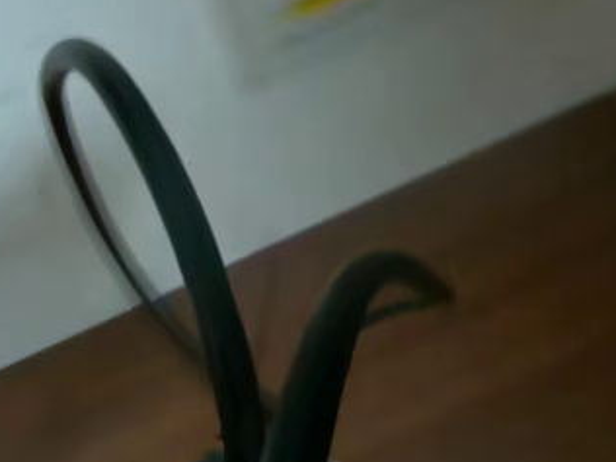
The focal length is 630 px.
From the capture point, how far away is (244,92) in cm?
31.9

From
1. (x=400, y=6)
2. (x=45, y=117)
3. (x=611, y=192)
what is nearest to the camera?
(x=45, y=117)

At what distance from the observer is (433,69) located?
363 mm

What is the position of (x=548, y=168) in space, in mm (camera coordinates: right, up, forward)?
(153, 39, 421)

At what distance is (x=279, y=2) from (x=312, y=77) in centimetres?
5.2

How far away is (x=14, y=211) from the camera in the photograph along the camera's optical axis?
0.32 m

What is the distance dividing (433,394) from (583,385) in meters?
0.08

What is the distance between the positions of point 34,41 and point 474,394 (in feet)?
0.91

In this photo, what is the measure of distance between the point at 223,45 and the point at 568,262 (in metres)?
0.23

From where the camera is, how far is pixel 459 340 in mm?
364

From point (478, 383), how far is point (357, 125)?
0.16 meters

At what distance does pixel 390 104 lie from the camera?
370 mm

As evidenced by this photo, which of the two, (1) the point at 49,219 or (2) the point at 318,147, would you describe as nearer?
(1) the point at 49,219

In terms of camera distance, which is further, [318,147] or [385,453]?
[318,147]

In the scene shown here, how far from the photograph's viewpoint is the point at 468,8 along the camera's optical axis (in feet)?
1.11

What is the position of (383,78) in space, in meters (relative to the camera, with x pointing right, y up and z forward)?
(0.040, 0.082, 0.352)

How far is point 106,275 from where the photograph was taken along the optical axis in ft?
1.25

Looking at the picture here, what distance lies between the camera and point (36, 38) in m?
0.25

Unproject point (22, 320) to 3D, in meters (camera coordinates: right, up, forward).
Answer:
(-0.180, -0.056, 0.382)

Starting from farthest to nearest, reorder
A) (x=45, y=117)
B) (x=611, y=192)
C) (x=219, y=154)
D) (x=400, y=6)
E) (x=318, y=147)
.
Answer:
(x=611, y=192), (x=318, y=147), (x=219, y=154), (x=400, y=6), (x=45, y=117)

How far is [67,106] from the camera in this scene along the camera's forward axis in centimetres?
28.2

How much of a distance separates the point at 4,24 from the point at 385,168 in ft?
0.80
